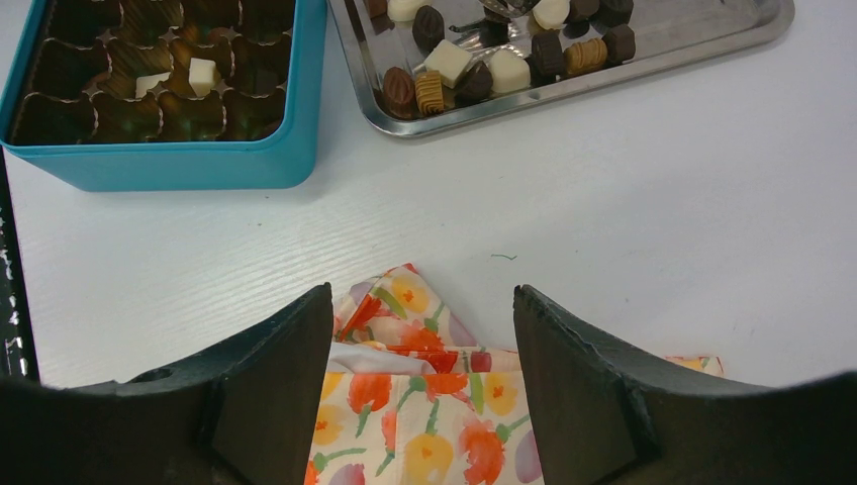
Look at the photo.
Query: Would the horizontal pixel coordinate of the centre be larger than that of the steel tray @ [688, 30]?
(a) no
(b) yes
Result: a
Query: Sorting detections by x ascending, would the steel tray @ [688, 30] come before or after an object sitting exactly at the image centre?
(a) before
(b) after
Result: b
